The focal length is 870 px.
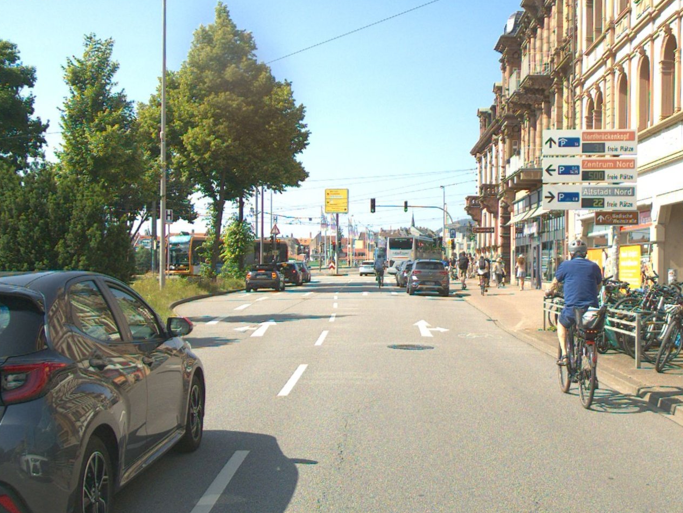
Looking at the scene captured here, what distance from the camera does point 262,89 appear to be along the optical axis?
43.2 metres

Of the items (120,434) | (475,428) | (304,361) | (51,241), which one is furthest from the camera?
(51,241)

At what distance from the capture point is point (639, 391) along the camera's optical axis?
1038cm

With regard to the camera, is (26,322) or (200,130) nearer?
(26,322)

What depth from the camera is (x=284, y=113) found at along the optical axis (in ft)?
145

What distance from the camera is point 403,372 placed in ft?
38.3

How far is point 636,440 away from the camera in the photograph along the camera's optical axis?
735cm

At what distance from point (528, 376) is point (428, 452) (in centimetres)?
509

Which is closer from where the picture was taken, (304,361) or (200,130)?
(304,361)

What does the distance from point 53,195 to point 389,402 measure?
31.0 ft

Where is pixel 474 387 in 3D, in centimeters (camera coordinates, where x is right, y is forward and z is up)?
(161, 1039, -150)

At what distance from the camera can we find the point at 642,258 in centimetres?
2708

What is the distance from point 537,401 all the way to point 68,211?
34.7 ft

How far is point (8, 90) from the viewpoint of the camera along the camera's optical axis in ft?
155

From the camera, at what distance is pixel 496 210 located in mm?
59034

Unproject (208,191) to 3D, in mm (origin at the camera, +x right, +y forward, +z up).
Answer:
(-6809, 45280, 3207)

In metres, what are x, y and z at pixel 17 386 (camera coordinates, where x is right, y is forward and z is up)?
(-1.46, 4.02, -0.56)

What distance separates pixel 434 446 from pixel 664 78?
797 inches

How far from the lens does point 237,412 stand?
8.81 m

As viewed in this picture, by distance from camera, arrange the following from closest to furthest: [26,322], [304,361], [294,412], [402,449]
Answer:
[26,322], [402,449], [294,412], [304,361]

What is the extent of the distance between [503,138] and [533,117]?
22.7 feet

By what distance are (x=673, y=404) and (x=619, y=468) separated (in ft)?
10.3

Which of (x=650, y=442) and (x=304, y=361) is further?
(x=304, y=361)
